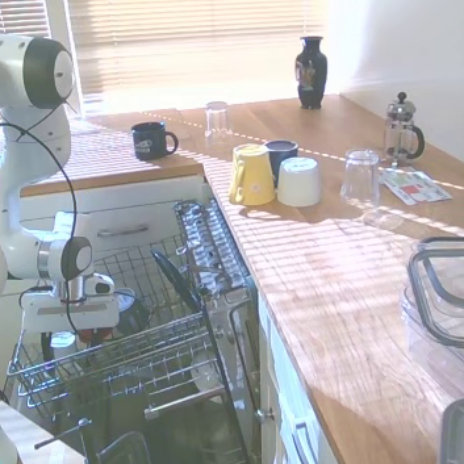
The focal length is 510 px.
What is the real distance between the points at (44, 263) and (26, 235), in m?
0.069
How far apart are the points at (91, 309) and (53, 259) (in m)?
0.198
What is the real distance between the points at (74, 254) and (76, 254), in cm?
0.6
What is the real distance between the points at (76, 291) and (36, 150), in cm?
35.0
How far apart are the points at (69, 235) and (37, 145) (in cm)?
21.7
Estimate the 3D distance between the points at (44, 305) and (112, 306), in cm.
14.1
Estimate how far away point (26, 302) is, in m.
1.055
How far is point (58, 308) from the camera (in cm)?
108.1
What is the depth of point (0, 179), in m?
0.900
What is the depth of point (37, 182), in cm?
89.7
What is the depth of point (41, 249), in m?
0.964
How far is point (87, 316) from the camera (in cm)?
110.2
